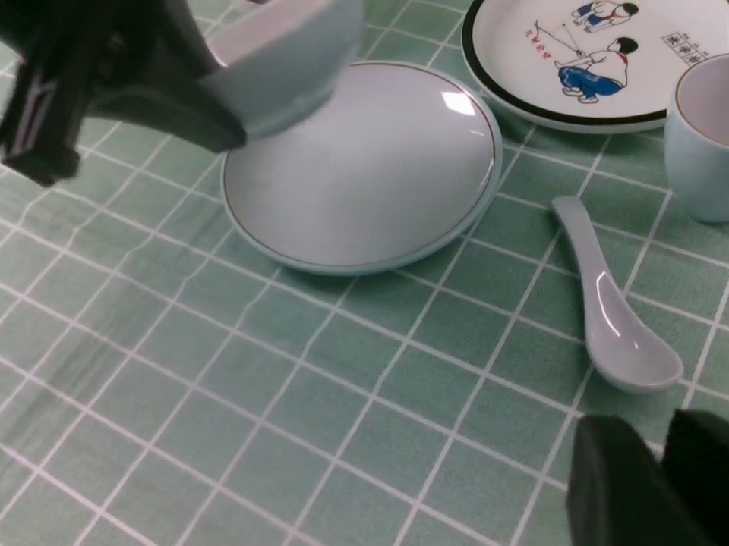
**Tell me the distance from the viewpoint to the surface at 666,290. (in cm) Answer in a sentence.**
The surface at 666,290 has a depth from the camera of 37.9 cm.

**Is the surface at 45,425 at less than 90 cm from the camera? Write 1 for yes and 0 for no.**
1

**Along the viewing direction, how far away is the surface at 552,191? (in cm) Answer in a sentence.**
From the viewpoint of this photo, the surface at 552,191 is 43.1 cm away.

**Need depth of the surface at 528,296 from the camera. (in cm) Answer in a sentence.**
From the viewpoint of this photo, the surface at 528,296 is 39.1 cm away.

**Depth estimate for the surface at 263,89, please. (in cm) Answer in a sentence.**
The estimated depth of the surface at 263,89 from the camera is 32.0 cm.

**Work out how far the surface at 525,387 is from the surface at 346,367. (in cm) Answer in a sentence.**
The segment joining the surface at 525,387 and the surface at 346,367 has a length of 9.9 cm.

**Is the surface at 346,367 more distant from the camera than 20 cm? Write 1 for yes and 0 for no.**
1

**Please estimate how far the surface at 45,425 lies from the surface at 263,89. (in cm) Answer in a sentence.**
The direct distance between the surface at 45,425 and the surface at 263,89 works out to 22.9 cm.

